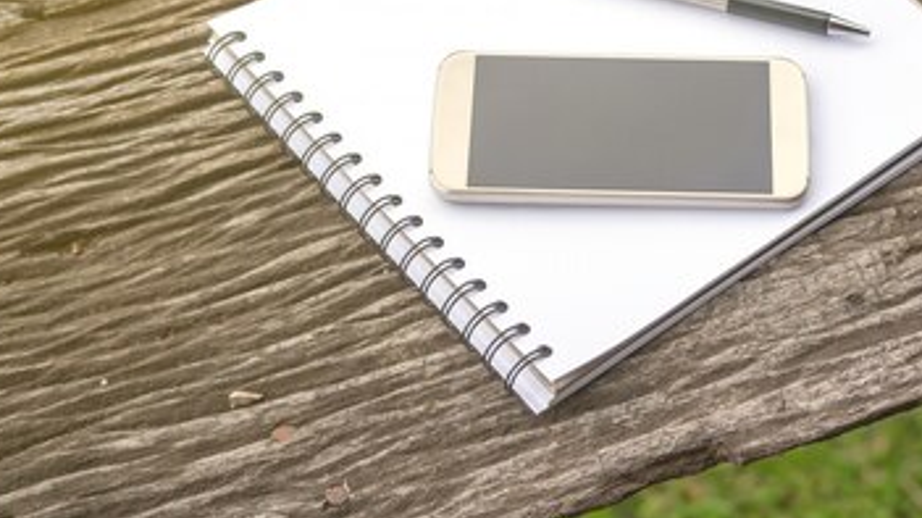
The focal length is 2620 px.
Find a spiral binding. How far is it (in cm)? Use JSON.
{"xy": [376, 209], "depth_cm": 99.2}
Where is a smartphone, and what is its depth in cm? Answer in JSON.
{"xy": [621, 130], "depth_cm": 100.0}
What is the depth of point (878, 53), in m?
1.029
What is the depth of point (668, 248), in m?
0.980
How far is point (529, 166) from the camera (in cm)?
99.0
